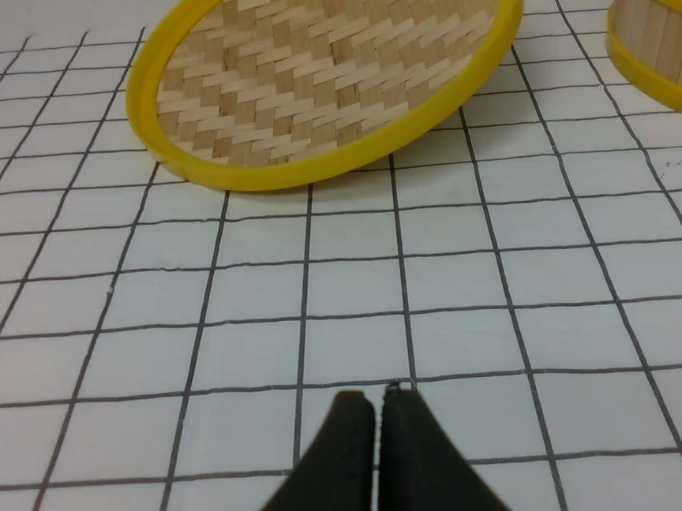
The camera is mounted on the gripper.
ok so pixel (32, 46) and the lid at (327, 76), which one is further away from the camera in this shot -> pixel (32, 46)
